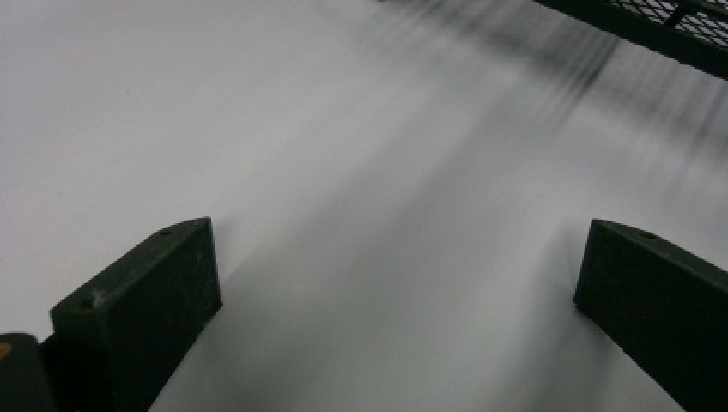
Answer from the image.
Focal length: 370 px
> Quick one: pixel column 622, row 165 or pixel column 206, row 390, which is farther out from the camera?
(1) pixel column 206, row 390
(2) pixel column 622, row 165
(2) pixel column 622, row 165
> Tell me how far into the scene pixel column 304, row 174 sits, measured from the camera.
(1) 26.3 cm
(2) 7.8 cm
(3) 48.4 cm
(4) 14.3 cm
(4) 14.3 cm
> Which sits in front relative to the camera, pixel column 294, row 356 or pixel column 356, row 157?
(1) pixel column 294, row 356
(2) pixel column 356, row 157
(1) pixel column 294, row 356
> For this image, determine the depth of pixel column 639, row 141.
(1) 15.3 cm
(2) 29.0 cm
(3) 4.2 cm
(4) 8.0 cm
(1) 15.3 cm
> Let me check the distance from pixel column 606, row 71 to pixel column 622, row 165.
(1) 2.6 cm
(2) 5.2 cm
(3) 10.2 cm
(2) 5.2 cm
> I'd like the distance from the camera to pixel column 606, row 71.
(1) 23.9 cm
(2) 17.0 cm
(2) 17.0 cm
